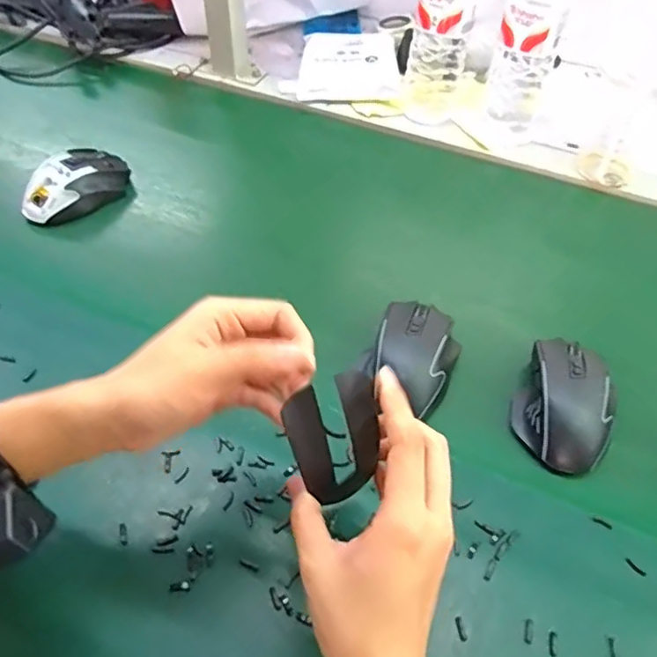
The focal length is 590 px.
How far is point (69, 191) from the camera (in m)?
0.608
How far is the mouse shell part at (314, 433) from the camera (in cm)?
32.3
